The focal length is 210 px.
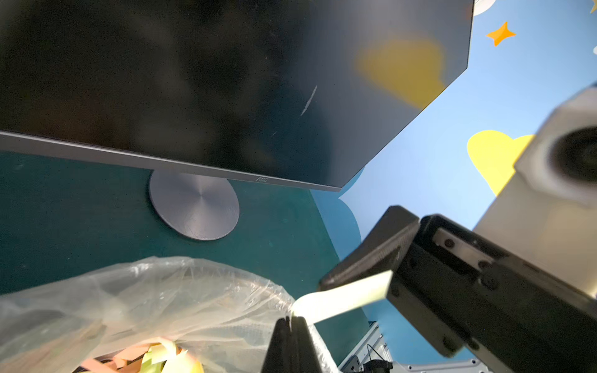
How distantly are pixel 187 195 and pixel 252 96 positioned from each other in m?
0.289

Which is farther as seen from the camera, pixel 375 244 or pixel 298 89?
pixel 298 89

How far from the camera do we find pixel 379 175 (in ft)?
2.532

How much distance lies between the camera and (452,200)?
64.1cm

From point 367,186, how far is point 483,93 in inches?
15.99

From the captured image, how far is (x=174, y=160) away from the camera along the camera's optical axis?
23.1 cm

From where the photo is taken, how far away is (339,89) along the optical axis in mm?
274

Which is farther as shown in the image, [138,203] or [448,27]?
[138,203]

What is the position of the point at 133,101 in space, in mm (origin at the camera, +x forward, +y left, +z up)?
(167, 128, 76)

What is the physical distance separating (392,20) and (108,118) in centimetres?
29.2

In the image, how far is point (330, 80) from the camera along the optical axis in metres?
0.254

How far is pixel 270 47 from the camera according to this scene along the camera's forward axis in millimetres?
188

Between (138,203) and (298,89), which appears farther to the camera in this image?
(138,203)

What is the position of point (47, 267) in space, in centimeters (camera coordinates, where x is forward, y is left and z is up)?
(26.1, 31.0, -7.5)

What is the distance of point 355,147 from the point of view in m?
0.440

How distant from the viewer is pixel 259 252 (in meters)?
0.518

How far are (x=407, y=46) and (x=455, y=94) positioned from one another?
515 mm
